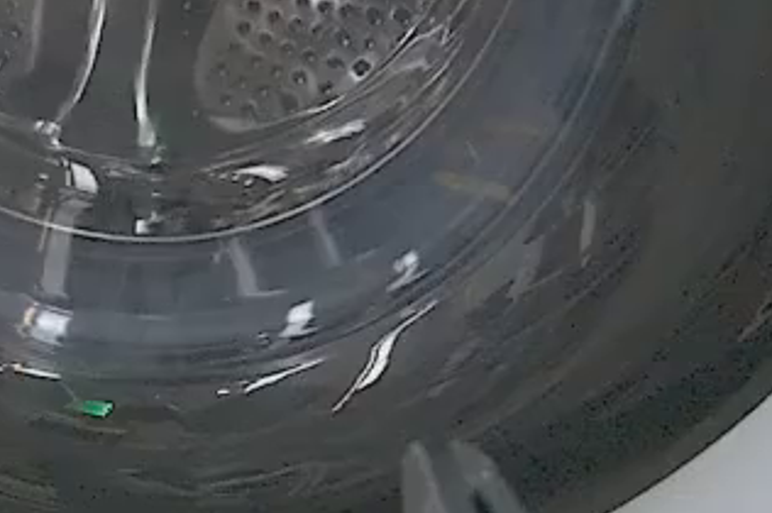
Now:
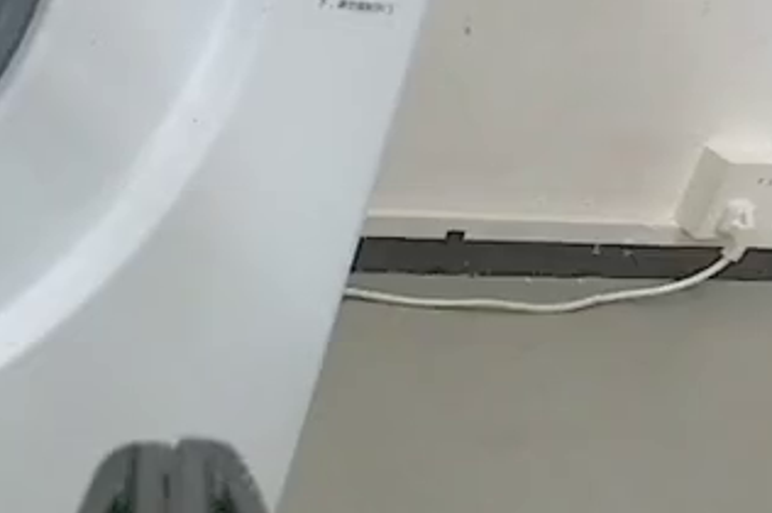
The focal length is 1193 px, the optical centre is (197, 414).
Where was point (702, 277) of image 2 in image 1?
out of view
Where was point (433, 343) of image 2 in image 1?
out of view
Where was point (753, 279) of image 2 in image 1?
out of view
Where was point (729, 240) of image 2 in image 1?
out of view
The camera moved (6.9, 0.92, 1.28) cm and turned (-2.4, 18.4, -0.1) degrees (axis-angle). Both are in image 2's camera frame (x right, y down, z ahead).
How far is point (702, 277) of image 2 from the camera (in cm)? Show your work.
In image 1: out of view, so can't triangulate
Estimated depth ~ 126.0 cm
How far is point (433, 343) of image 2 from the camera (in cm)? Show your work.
In image 1: out of view, so can't triangulate
Estimated depth ~ 110.8 cm
